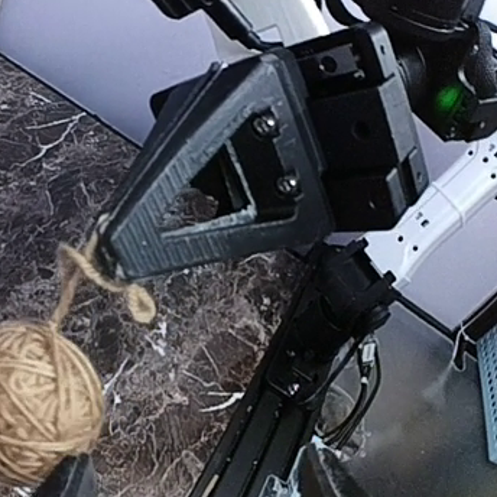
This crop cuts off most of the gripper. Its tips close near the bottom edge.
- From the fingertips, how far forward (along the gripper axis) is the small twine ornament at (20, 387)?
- 1.3 in.
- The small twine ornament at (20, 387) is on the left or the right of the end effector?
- Left.
